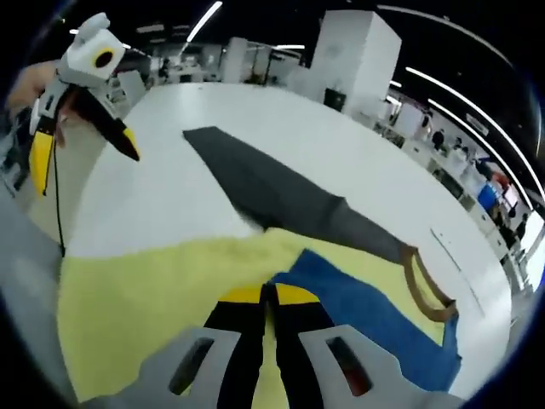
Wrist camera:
Q: Depth-wise, which is further back, the spot at (161, 116) or the spot at (332, 81)?
A: The spot at (332, 81).
Q: How far away from the viewer does the spot at (161, 70) sit in m?
A: 3.5 m.
Q: In terms of distance to the camera, which is greater: the spot at (248, 64) or the spot at (215, 219)?
A: The spot at (248, 64).
Q: Camera distance of the spot at (234, 140) in m?
A: 0.3 m.
Q: How far does the camera sit from the spot at (386, 75) in m?
A: 2.0 m.
